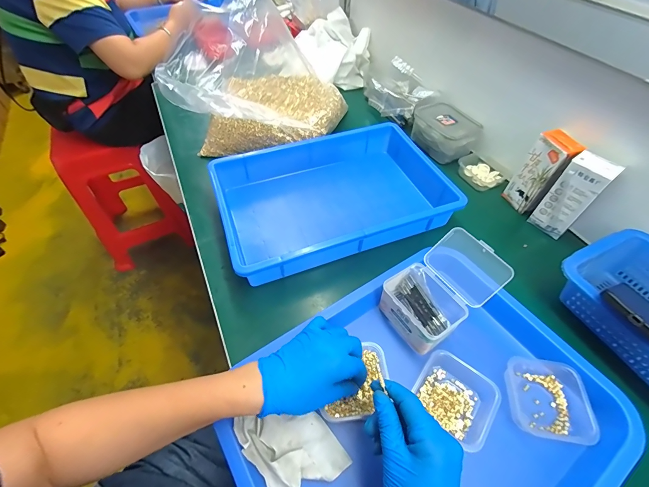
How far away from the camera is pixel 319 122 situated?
1.932ft

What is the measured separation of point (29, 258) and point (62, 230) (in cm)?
19.8

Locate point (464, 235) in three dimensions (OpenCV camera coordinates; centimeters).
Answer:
(18.4, -1.0, 40.5)

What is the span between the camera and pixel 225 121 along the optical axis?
59.7 cm

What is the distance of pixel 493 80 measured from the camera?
646mm

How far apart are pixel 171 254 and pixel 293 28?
1029 mm

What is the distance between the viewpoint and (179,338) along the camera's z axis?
1.28 m

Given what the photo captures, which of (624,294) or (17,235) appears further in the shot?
(17,235)

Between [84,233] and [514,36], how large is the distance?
6.123 feet

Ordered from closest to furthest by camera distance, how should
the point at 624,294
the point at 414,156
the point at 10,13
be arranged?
the point at 624,294 < the point at 414,156 < the point at 10,13

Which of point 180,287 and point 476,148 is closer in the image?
point 476,148

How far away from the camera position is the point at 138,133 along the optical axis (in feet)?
3.54

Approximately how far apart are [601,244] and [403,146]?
0.35 meters

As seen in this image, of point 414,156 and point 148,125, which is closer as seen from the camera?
point 414,156

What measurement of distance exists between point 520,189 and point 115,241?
1404 millimetres

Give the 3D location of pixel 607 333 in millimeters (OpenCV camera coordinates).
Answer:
(357, 113, 388)

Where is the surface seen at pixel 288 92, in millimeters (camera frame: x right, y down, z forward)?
(-82, -341, 694)

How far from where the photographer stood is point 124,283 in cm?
138.4

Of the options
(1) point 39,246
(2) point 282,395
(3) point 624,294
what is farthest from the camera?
(1) point 39,246

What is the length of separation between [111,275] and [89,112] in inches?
29.18

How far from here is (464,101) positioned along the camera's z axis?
0.70 meters

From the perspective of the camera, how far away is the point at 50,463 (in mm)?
263

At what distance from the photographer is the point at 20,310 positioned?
1298mm
